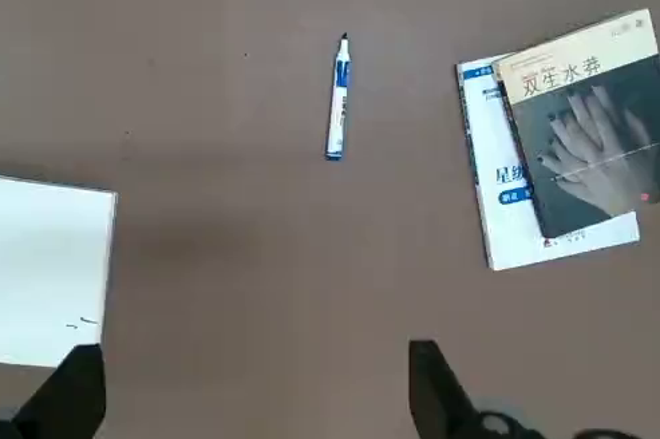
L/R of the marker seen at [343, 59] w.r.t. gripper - Right.
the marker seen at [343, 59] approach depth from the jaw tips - 42.0 cm.
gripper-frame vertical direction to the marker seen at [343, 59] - Up.
